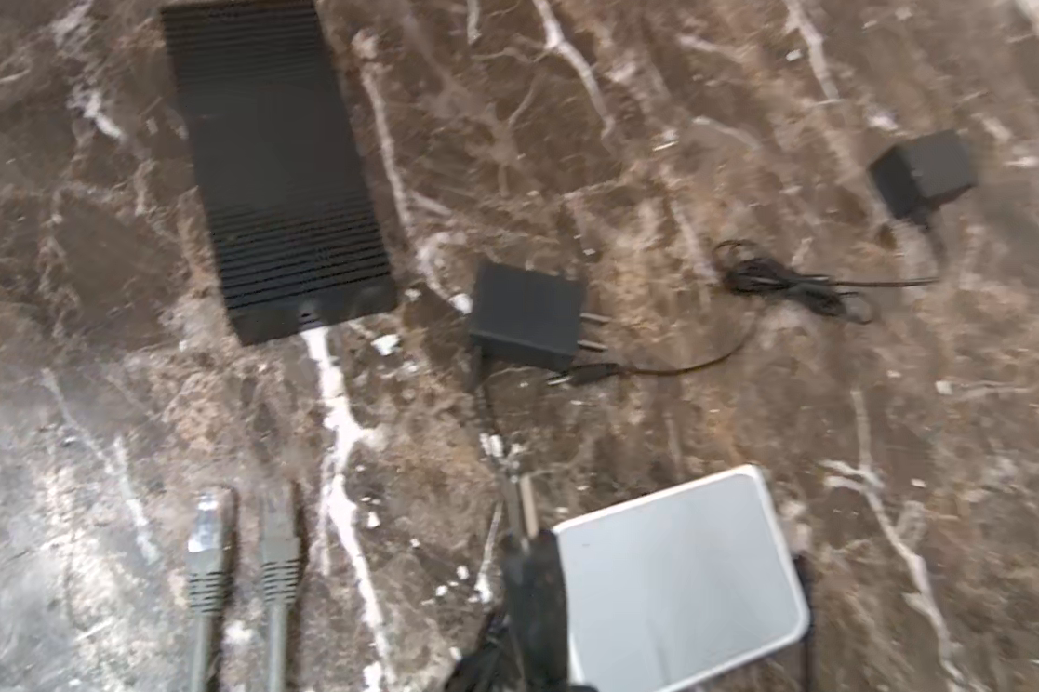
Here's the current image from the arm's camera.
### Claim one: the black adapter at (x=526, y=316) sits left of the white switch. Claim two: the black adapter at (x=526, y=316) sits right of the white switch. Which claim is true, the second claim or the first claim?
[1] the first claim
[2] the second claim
[1]

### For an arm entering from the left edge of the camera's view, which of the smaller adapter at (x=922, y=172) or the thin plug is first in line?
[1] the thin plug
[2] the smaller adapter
[1]

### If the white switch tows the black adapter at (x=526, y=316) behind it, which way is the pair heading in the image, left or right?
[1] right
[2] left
[1]

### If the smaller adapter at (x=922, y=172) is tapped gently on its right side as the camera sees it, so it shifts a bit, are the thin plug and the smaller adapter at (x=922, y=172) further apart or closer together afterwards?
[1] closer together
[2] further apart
[1]

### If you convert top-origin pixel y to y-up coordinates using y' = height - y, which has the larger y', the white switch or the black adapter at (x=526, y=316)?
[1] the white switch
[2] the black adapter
[2]

